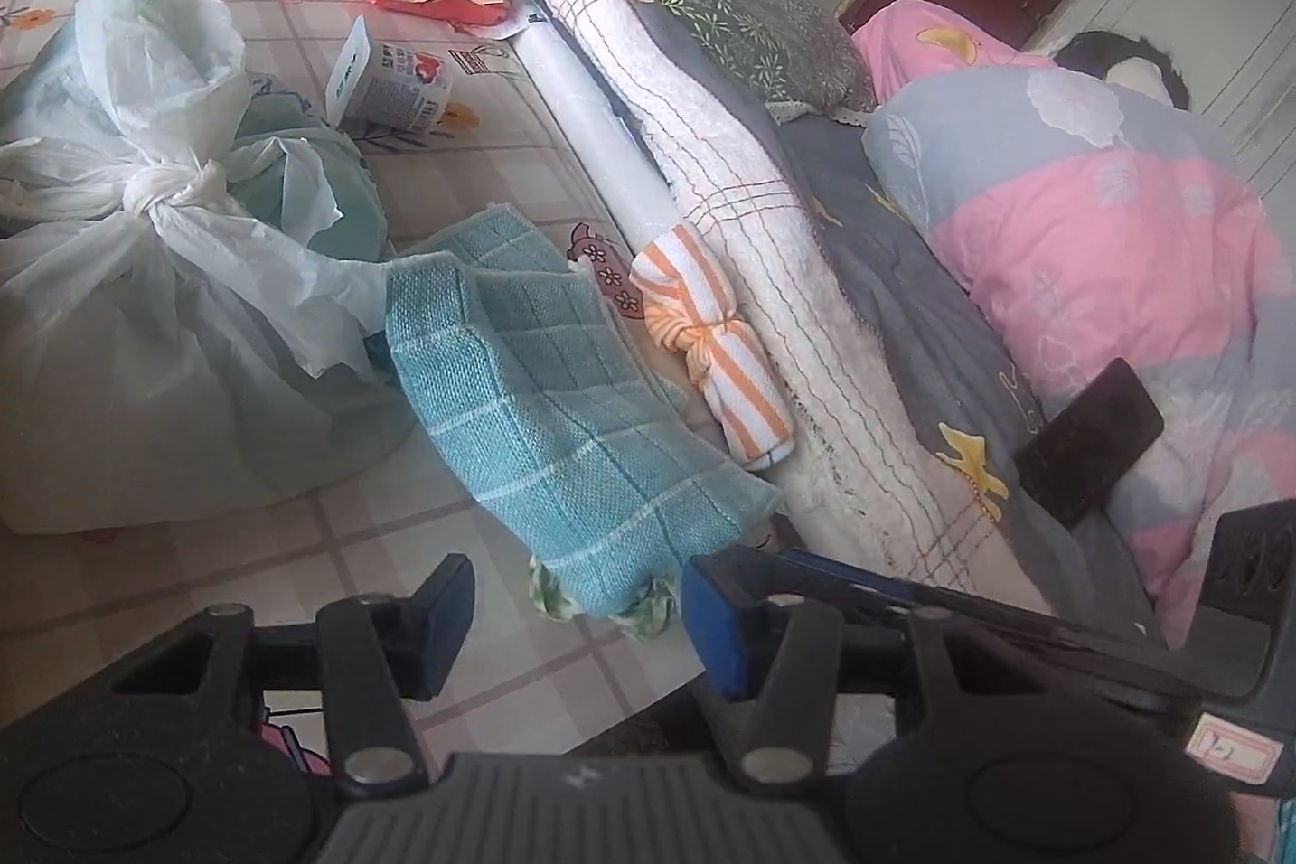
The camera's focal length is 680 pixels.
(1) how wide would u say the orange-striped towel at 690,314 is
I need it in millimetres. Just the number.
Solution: 39
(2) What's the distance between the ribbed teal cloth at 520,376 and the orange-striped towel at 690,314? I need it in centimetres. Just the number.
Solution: 13.3
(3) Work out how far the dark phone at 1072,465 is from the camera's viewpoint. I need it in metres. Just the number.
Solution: 0.419
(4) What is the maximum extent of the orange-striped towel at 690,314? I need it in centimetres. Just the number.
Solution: 12.8
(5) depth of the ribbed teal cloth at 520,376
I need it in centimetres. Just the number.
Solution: 23.5
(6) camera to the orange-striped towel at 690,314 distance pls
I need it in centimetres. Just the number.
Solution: 33.7
